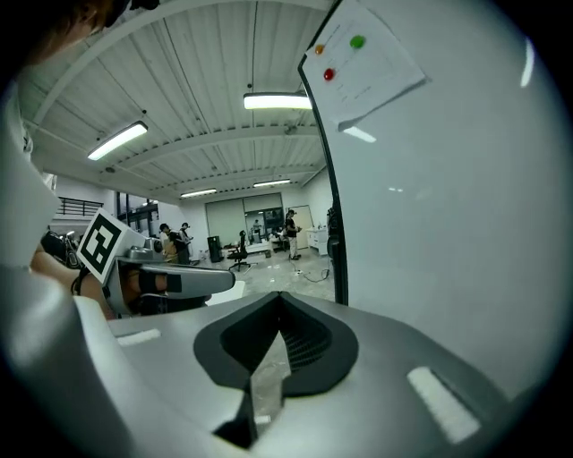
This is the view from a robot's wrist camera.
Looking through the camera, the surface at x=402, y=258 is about 16.4cm away.
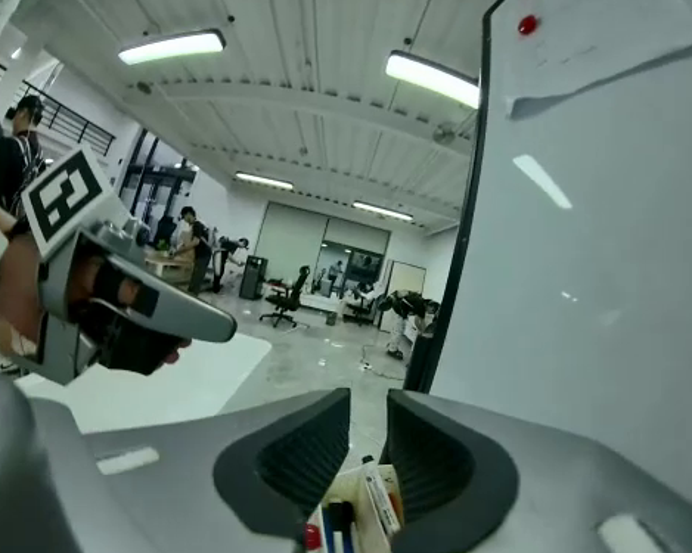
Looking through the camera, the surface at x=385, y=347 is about 384.5cm away.
